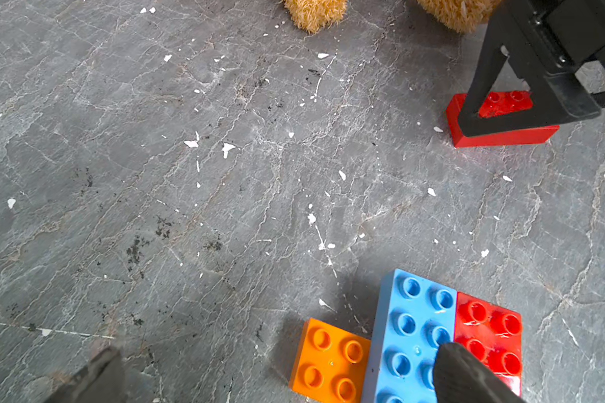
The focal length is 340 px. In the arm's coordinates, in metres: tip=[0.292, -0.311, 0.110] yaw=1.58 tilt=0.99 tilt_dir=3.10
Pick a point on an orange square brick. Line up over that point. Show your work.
Orange square brick: at (329, 367)
Going straight down, the gripper lands at: (270, 377)
Offset right in the image: about 0.027 m
Offset up in the image: about 0.004 m
Image right, in the arm's axes = (cos(yaw), sin(yaw)) = (cos(1.58), sin(1.58)) = (-0.009, 1.000)
Image up, in the arm's axes = (-sin(yaw), cos(yaw)) = (-1.000, -0.009)
Move = offset right * image right + offset up * image up = 0.027 * (-0.009, 1.000) + 0.004 * (-1.000, -0.009) = (-0.004, 0.027) m
Target = tip + move = (0.292, -0.311) + (-0.004, 0.027) = (0.288, -0.284) m
Distance to move = sqrt((-0.004)^2 + 0.027^2) = 0.027 m
Lined up to begin with (within 0.02 m)? 0.027 >= 0.02, so no
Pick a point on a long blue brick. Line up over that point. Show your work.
Long blue brick: at (403, 352)
Going straight down, the gripper lands at: (270, 377)
Offset right in the image: about 0.058 m
Offset up in the image: about 0.008 m
Image right, in the arm's axes = (cos(yaw), sin(yaw)) = (cos(1.58), sin(1.58)) = (-0.009, 1.000)
Image up, in the arm's axes = (-sin(yaw), cos(yaw)) = (-1.000, -0.009)
Move = offset right * image right + offset up * image up = 0.058 * (-0.009, 1.000) + 0.008 * (-1.000, -0.009) = (-0.009, 0.058) m
Target = tip + move = (0.292, -0.311) + (-0.009, 0.058) = (0.283, -0.253) m
Distance to move = sqrt((-0.009)^2 + 0.058^2) = 0.059 m
Lined up to begin with (within 0.02 m)? 0.059 >= 0.02, so no
